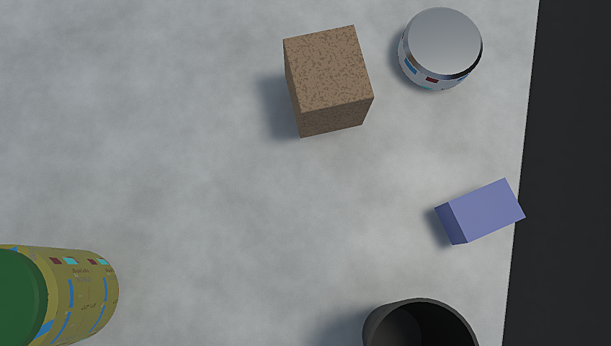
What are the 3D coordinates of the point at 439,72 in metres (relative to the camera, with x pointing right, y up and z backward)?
(0.138, 0.104, -0.450)

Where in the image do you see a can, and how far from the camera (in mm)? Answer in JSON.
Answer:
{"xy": [439, 48], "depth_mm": 456}

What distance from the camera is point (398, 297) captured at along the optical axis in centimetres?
43.6

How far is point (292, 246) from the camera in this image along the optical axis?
445 millimetres

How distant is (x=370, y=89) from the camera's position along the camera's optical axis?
0.396 metres

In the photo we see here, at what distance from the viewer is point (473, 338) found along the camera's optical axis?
32.7 centimetres

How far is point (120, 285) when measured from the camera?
17.08 inches

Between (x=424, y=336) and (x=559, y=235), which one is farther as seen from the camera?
(x=559, y=235)

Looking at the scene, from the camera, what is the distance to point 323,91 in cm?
39.5

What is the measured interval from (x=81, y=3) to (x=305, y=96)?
305mm

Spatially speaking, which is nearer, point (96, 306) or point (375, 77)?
point (96, 306)

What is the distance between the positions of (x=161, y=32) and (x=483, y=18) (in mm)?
370

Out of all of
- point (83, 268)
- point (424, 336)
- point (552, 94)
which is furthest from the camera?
point (552, 94)

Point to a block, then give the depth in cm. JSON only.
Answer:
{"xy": [480, 213], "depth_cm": 41.2}

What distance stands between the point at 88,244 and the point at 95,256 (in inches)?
1.08

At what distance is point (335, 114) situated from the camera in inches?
16.48

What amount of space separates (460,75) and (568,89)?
2.561 feet

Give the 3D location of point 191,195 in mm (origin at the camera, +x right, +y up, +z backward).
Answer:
(-119, -24, -454)

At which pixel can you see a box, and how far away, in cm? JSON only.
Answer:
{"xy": [327, 81], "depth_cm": 39.7}

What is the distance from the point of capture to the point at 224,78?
1.583ft
